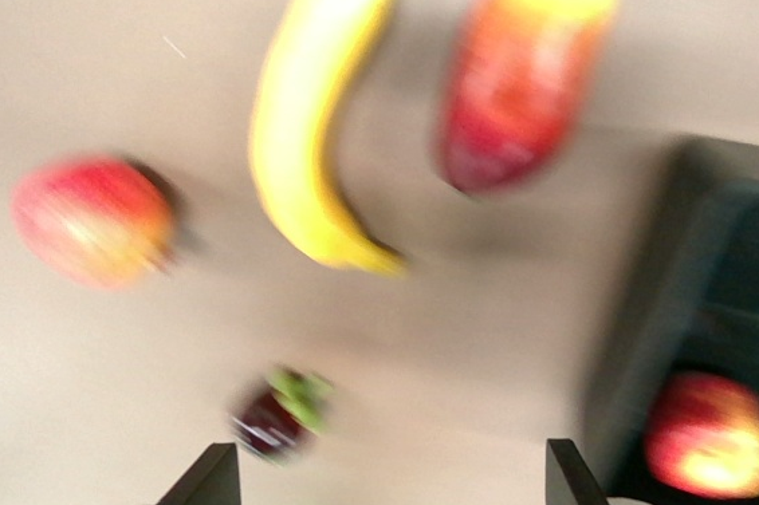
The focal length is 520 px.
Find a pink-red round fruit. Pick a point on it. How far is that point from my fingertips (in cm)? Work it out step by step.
Where the fingertips would meet: pixel (395, 452), depth: about 16.4 cm
Pink-red round fruit: pixel (91, 221), depth: about 30.1 cm
Ahead = object depth - fingertip depth = 30.1 - 16.4 = 13.7 cm
Right of the fingertips: about -18.6 cm
Down from the fingertips: about -8.2 cm
Total distance = sqrt(ahead^2 + right^2 + down^2) = sqrt(13.7^2 + (-18.6)^2 + (-8.2)^2) = 24.5 cm
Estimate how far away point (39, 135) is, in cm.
34.6
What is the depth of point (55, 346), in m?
0.448
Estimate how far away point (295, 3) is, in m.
0.280
